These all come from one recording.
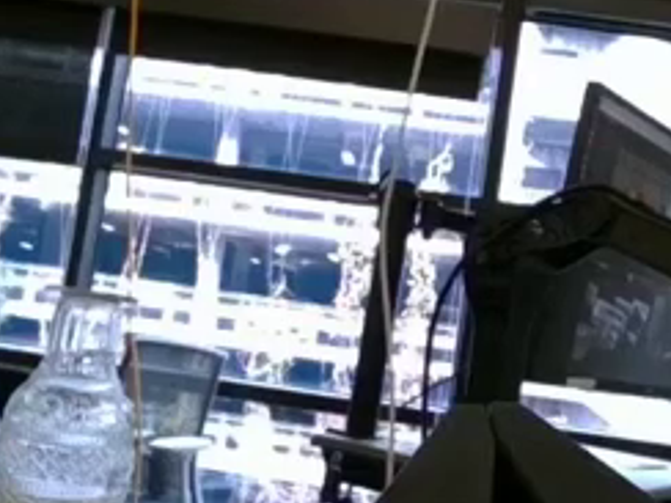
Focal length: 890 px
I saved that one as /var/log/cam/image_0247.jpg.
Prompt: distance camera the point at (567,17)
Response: ~333 cm.

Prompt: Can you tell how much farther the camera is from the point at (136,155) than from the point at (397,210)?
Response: ~199 cm.

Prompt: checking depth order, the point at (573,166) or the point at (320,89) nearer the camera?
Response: The point at (573,166).

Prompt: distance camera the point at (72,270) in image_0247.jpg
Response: ~336 cm.

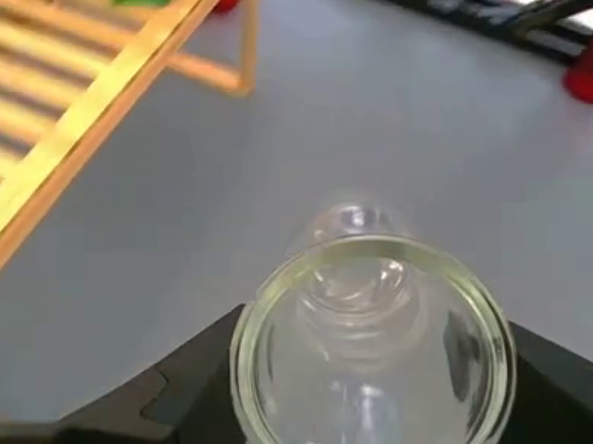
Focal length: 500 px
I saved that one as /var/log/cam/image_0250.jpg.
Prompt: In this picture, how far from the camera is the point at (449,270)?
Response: ~9 cm.

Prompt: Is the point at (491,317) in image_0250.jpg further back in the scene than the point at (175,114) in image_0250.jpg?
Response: No.

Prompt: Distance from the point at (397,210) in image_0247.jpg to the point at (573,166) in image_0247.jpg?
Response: ~41 cm.

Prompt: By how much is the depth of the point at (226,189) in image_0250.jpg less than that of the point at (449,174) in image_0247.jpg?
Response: 285 cm.

